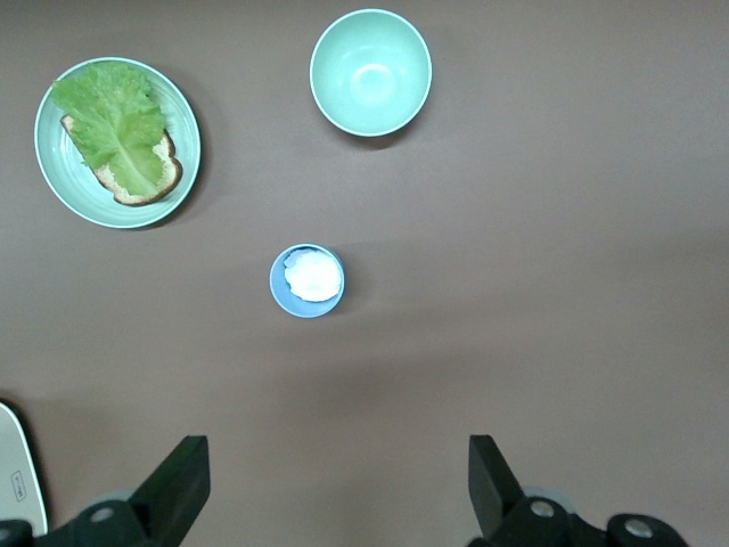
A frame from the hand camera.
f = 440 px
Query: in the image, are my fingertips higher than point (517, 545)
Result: Yes.
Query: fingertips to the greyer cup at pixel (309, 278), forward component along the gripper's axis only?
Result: Close to 0.367 m.
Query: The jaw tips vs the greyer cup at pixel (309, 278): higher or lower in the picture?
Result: In the picture, the jaw tips appear lower than the greyer cup at pixel (309, 278).
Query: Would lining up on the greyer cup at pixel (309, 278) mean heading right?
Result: No.
